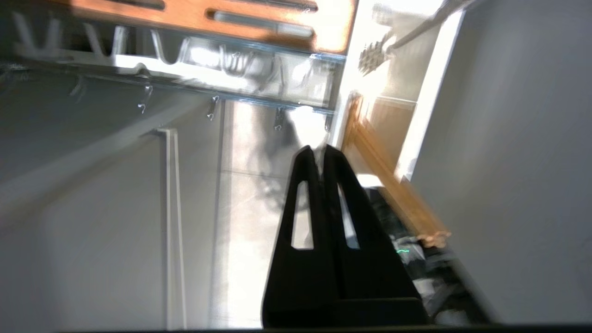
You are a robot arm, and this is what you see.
(1) how far is the point at column 78, row 205 from the point at column 30, row 207 in real life
[mm]
Solution: About 43 millimeters
(2) Give the depth of the point at column 30, row 207 relative to the camera. [mm]
Solution: About 238 millimeters
(3) Report the depth value at the point at column 81, row 231. [mm]
Solution: About 280 millimeters
(4) From where this photo was taken, how far away is the point at column 78, row 205 (mm)?
Solution: About 280 millimeters
